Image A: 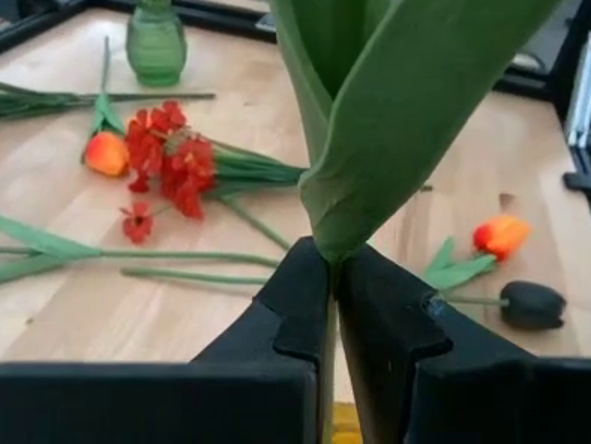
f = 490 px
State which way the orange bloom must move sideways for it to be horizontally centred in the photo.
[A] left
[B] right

A

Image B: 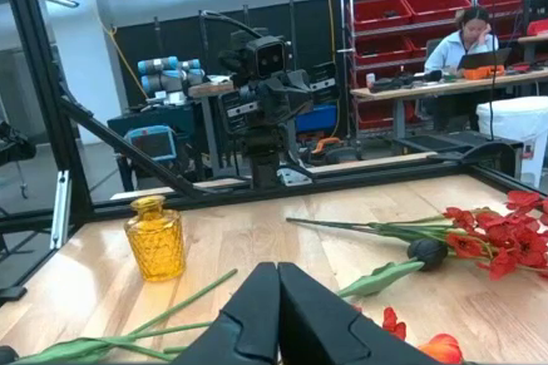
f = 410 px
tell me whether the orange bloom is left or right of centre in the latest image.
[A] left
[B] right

B

